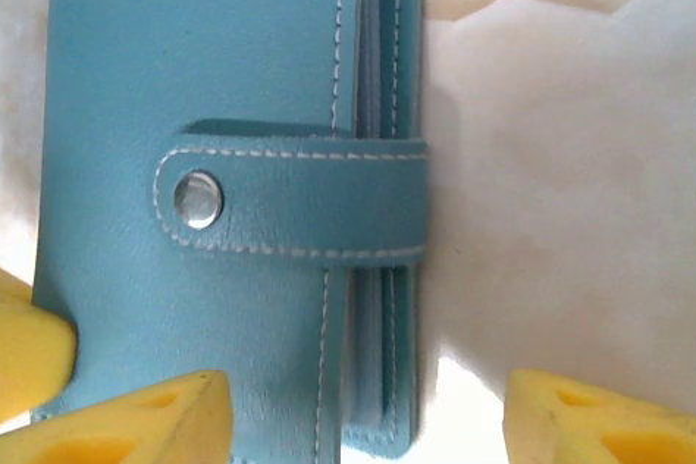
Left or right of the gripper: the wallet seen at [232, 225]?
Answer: left
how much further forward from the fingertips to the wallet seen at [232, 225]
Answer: 1.9 centimeters
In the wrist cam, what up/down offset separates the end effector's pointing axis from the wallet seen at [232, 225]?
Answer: up: 2.1 centimeters
